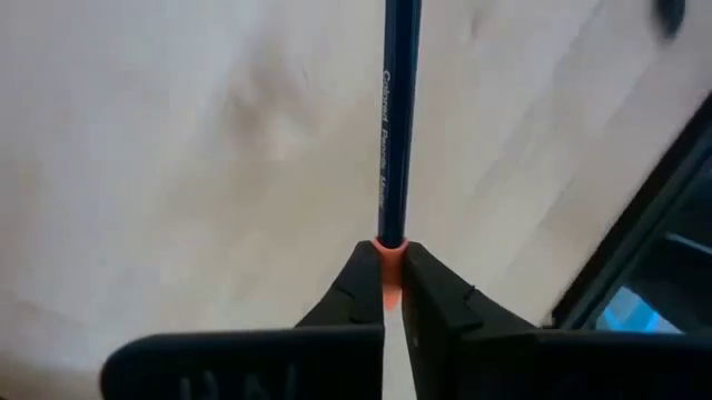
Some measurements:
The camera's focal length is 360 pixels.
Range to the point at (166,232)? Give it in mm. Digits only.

187

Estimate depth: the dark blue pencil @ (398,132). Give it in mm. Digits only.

86

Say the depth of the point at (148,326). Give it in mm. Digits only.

195

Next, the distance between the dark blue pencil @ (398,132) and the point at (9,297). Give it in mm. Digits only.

221

